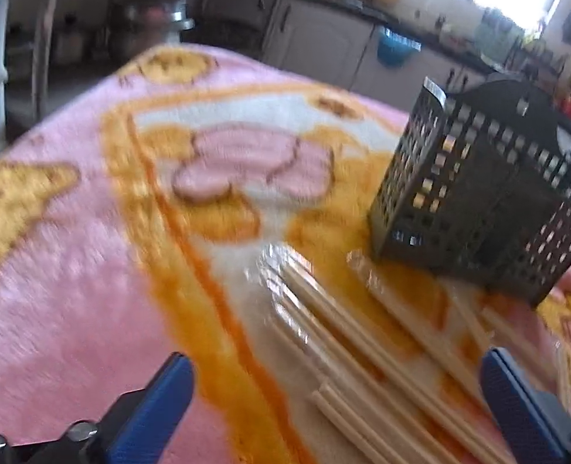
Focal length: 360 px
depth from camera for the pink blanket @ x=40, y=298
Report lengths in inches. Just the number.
6.1
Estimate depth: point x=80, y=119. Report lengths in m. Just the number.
0.303
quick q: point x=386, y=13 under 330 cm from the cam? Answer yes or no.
Yes.
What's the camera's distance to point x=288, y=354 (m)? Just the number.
0.174
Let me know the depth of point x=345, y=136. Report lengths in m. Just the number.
0.428
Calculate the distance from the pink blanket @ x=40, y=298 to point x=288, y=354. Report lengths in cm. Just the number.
13.5
